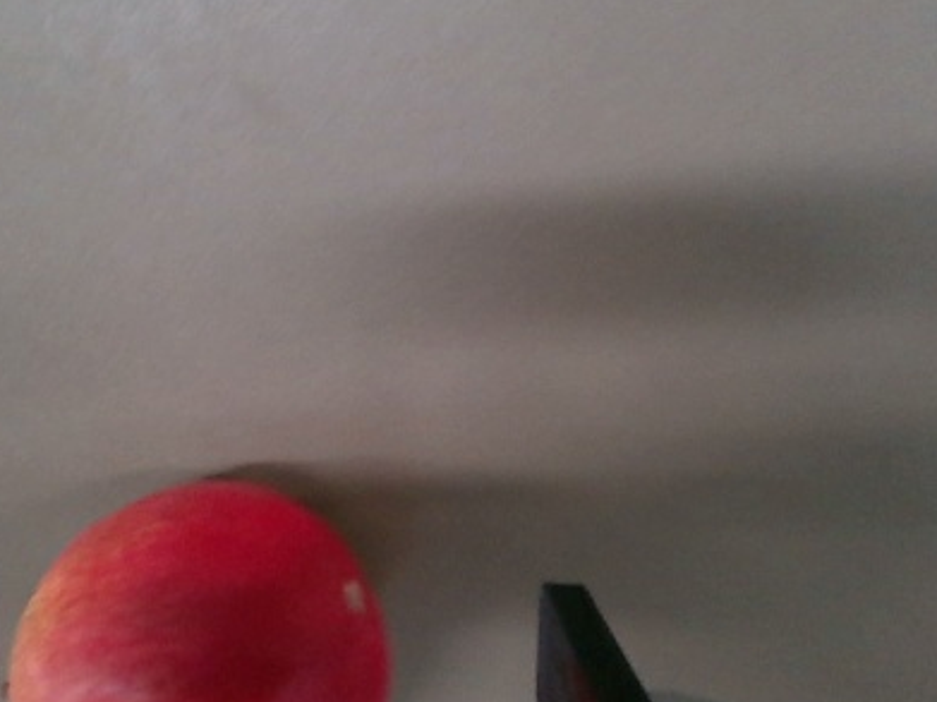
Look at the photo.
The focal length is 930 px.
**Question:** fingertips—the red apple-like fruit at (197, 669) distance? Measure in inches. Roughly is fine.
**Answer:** About 1 in.

